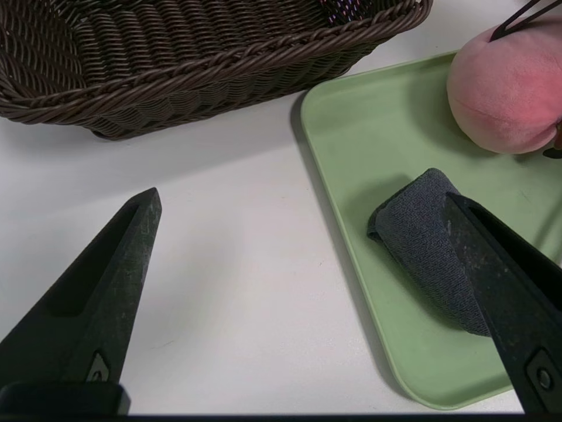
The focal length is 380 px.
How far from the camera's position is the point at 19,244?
288 millimetres

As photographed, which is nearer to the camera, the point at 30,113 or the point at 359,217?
the point at 30,113

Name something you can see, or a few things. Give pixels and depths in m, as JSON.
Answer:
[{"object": "table", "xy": [224, 293], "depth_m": 0.282}]

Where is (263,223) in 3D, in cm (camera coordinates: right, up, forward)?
(-1.4, -1.0, 30.1)

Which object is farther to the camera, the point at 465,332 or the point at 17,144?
the point at 17,144

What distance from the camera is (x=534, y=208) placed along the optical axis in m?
0.31

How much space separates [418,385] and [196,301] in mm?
168

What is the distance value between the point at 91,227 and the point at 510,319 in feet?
0.95

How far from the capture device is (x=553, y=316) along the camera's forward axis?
0.07 m

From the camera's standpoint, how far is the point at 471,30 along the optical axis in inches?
14.69

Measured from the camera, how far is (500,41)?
0.28 meters

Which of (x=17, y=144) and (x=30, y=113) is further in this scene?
(x=17, y=144)

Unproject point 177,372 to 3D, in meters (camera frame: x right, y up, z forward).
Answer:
(-0.073, -0.114, 0.262)

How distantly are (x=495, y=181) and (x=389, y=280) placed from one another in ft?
0.42

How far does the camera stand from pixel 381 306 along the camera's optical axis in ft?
0.92

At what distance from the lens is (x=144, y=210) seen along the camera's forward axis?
0.351 feet

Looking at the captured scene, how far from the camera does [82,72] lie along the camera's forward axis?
324 mm

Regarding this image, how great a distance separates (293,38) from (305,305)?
184 millimetres
